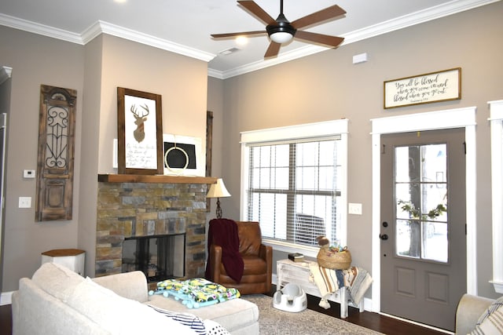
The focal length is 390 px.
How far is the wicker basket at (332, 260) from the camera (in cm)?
410.2
